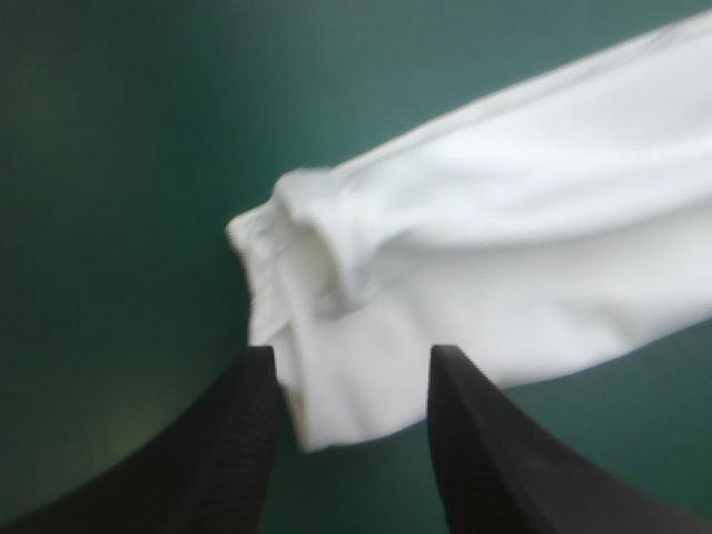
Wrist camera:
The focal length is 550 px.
To bring the tool in line with the cloth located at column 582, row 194, nudge it right.
Along the gripper's pointing direction, the cloth lies ahead of the fingertips by 13.2cm.
The vertical component of the cloth's offset from the gripper axis, in the wrist image, is 0.5cm up.
